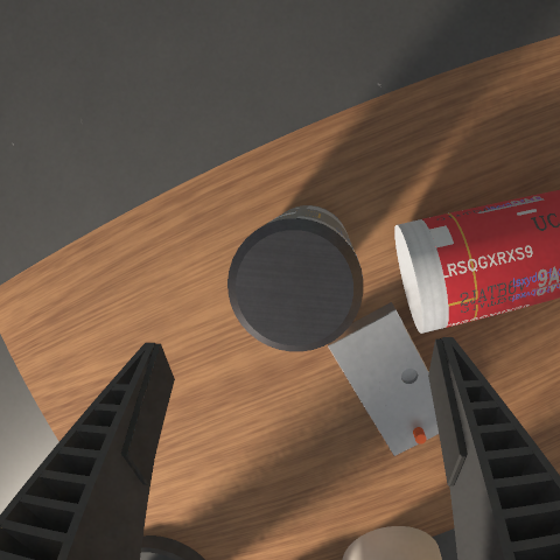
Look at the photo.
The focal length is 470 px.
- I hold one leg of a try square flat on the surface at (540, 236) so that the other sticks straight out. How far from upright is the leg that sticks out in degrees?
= 24
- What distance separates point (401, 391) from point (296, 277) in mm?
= 163
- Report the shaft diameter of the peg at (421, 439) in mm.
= 8
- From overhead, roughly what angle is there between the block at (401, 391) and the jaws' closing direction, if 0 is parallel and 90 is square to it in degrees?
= 62
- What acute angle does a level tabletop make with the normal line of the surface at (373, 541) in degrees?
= 0
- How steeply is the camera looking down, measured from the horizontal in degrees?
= 77
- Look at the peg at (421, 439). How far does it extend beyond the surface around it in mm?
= 11
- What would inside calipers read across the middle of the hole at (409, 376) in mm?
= 11
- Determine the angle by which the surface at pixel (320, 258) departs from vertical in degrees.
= 90
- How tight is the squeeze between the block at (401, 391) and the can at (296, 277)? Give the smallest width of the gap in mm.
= 34
